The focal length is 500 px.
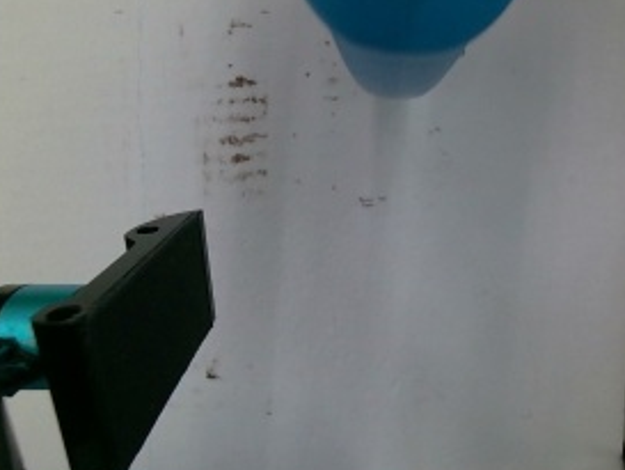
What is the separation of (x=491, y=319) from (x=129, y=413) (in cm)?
25.5

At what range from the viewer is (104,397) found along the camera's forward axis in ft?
0.239

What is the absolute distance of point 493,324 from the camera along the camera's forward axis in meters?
0.293

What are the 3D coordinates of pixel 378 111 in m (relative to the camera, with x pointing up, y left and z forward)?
(0.073, -0.040, 0.292)

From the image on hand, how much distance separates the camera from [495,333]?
11.53 inches

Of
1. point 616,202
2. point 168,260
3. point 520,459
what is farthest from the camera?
point 520,459

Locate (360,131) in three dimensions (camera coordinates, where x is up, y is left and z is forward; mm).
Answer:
(61, -29, 294)

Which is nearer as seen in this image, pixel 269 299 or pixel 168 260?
pixel 168 260

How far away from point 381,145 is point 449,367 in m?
0.142

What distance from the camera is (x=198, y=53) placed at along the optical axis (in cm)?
30.5

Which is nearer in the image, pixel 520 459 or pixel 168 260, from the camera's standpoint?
pixel 168 260

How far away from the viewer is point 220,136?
0.308m

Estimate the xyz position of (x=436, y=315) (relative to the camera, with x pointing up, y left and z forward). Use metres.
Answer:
(-0.049, -0.076, 0.298)

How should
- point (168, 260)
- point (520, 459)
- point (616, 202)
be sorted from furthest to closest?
1. point (520, 459)
2. point (616, 202)
3. point (168, 260)

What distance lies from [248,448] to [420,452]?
0.108 meters

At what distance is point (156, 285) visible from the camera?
86 millimetres

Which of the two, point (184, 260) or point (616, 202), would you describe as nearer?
point (184, 260)

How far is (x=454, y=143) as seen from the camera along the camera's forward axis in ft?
0.940

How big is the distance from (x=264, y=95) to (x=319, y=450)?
0.222 m

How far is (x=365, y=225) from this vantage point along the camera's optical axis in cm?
29.9

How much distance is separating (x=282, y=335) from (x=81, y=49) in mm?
211

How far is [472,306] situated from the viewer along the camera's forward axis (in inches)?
11.56
